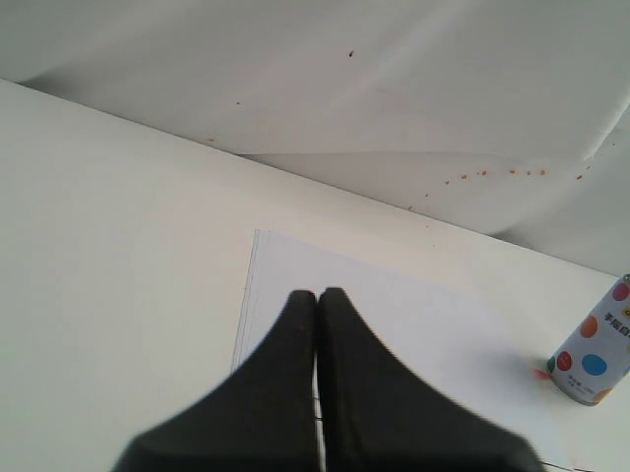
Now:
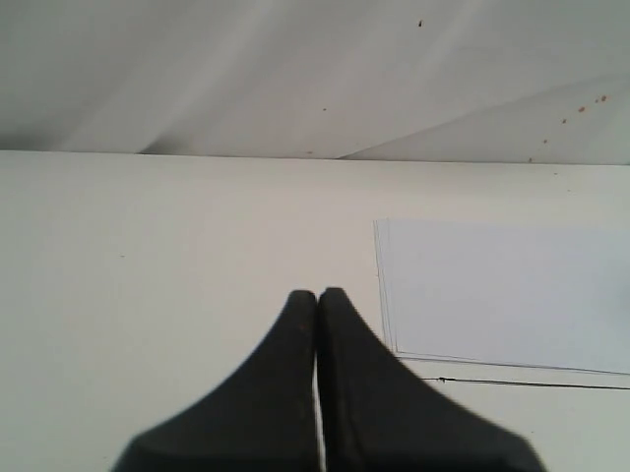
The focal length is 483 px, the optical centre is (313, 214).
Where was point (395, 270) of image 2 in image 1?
[263, 287]
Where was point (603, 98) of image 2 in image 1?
[484, 173]
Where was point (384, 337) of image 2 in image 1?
[234, 355]
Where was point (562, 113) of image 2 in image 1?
[448, 175]
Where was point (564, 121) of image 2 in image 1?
[447, 183]
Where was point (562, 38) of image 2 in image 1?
[466, 111]
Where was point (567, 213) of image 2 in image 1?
[427, 267]
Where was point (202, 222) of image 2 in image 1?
[72, 185]
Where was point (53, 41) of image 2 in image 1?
out of view
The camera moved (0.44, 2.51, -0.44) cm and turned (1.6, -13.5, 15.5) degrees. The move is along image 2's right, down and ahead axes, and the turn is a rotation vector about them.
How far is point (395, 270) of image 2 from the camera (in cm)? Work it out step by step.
In image 1: (263, 287)
Lens distortion: small
Corrected for the turn = (263, 287) rotated by (-1.6, 13.5, -15.5) degrees = (400, 297)
Shift in y = 297 - 270 = 27 px
Pixels from centre = 297 - 214 = 83 px
Depth = (focal length · move down - pixels from centre · move ahead) / shift = (483 · 2.51 - 83 · (-0.44)) / 27 = (1212.33 - (-36.52)) / 27 = 1248.85 / 27 = 46.3 cm
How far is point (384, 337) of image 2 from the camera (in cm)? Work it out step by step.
In image 1: (234, 355)
Lens distortion: small
Corrected for the turn = (234, 355) rotated by (-1.6, 13.5, -15.5) degrees = (390, 370)
Shift in y = 370 - 337 = 33 px
Pixels from centre = 370 - 214 = 156 px
Depth = (focal length · move down - pixels from centre · move ahead) / shift = (483 · 2.51 - 156 · (-0.44)) / 33 = (1212.33 - (-68.64)) / 33 = 1280.97 / 33 = 38.8 cm
